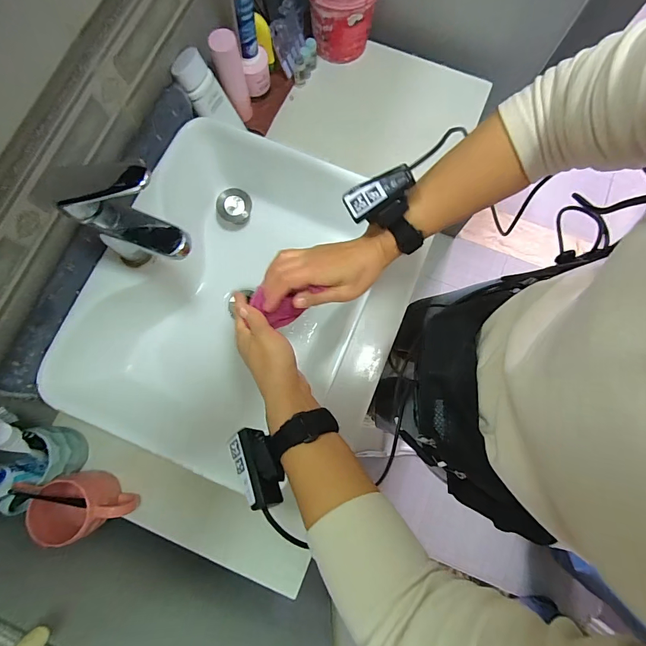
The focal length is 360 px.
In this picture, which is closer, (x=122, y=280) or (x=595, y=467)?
(x=595, y=467)

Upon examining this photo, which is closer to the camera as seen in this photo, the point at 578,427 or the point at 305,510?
the point at 578,427

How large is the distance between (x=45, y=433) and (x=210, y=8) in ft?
2.295

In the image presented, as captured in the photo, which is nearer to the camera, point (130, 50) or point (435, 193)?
point (435, 193)

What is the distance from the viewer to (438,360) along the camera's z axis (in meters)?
0.423

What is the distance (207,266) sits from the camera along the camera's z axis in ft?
2.066

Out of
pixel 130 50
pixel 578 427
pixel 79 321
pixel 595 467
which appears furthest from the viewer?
pixel 79 321

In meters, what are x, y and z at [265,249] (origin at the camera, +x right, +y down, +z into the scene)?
(-0.104, -0.132, 0.654)

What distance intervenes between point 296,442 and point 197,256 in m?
0.422

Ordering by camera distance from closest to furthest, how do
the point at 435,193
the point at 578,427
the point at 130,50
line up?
the point at 578,427 → the point at 435,193 → the point at 130,50

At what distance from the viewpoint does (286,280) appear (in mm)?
376

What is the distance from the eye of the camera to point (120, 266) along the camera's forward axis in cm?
50.8

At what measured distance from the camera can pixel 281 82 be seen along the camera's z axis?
726 millimetres

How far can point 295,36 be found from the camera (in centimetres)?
70.6

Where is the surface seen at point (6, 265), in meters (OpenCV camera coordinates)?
(-0.357, -0.064, 0.409)

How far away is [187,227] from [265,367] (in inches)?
14.29

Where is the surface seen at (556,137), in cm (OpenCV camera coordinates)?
(19.0, -15.1, 29.6)

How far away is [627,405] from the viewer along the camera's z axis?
17.8 cm

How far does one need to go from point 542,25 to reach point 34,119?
2.677 feet

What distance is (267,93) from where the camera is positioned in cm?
69.9

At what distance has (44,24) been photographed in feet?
1.817

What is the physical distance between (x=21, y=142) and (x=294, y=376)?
37.6cm

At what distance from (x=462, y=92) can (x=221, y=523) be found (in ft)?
3.057
